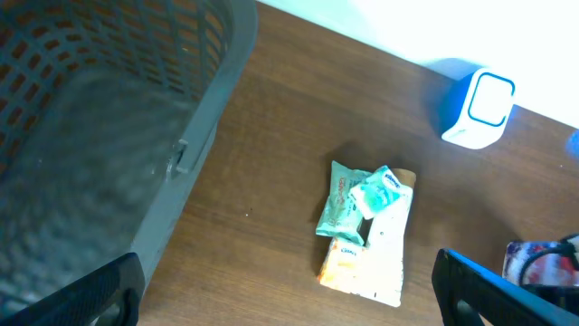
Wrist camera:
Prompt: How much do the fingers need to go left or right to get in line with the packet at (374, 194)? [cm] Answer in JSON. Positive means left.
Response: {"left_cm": -13}

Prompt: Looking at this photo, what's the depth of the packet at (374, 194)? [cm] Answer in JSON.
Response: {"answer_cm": 44}

